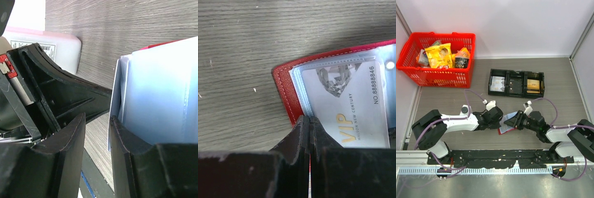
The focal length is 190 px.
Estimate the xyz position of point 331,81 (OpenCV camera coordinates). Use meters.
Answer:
(0.024, -0.013, 0.133)

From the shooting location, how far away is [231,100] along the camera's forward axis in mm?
133

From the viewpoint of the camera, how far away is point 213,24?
11.4 centimetres

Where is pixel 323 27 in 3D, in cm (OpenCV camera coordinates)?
(1.9, -5.1, 13.3)

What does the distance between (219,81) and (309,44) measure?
0.07 meters

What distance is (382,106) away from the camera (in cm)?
12.3

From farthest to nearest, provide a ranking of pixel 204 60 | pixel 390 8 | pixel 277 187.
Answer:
pixel 390 8 > pixel 204 60 > pixel 277 187

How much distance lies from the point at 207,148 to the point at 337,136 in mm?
97

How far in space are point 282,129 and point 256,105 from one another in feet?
0.10

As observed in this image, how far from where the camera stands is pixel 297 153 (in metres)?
0.08

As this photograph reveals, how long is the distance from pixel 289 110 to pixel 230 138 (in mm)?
48

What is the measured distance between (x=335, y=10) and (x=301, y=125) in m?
0.09

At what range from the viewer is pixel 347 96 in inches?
5.15

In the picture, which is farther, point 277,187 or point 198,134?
point 198,134

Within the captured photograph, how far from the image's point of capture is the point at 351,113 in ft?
0.44

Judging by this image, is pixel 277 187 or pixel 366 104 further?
pixel 366 104

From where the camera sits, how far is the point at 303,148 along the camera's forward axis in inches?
3.30

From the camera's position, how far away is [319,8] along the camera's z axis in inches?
5.02

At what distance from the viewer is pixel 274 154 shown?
0.113 ft

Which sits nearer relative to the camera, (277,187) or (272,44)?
(277,187)

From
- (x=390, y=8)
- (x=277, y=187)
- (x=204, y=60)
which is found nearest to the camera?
(x=277, y=187)

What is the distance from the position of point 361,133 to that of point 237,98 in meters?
0.09

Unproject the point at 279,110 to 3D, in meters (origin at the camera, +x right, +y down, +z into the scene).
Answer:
(-0.013, 0.009, 0.146)
